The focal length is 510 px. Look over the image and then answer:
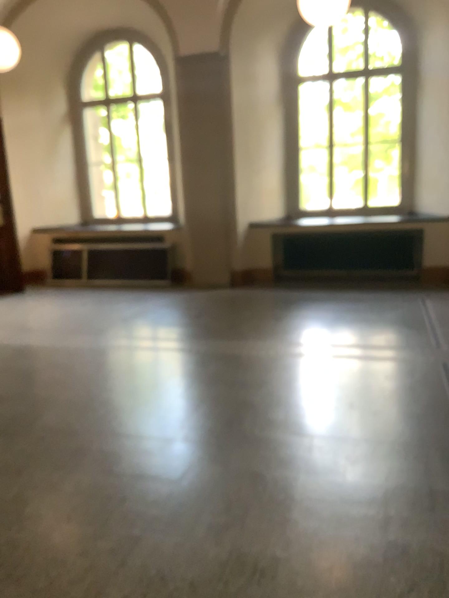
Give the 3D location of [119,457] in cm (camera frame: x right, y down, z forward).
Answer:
(-57, 91, 280)

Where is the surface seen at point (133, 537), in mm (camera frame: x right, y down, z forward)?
(-379, 1031, 2150)

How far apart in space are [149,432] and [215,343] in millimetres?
1727

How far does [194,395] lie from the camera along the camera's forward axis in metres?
3.62

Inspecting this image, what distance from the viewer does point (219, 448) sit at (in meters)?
2.85

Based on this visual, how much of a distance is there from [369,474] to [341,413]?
27.1 inches

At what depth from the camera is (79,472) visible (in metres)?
2.68

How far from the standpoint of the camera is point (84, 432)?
3.12 m

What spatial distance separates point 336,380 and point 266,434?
95 centimetres

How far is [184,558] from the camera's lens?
6.57 feet

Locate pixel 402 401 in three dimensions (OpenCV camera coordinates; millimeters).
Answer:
(1159, 710, 3314)

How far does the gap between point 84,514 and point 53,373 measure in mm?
2008

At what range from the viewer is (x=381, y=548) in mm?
2008

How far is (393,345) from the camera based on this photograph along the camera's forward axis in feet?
14.3

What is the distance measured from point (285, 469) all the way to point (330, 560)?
2.17ft

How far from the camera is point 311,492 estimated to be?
2.39 metres

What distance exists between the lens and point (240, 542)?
6.84 feet
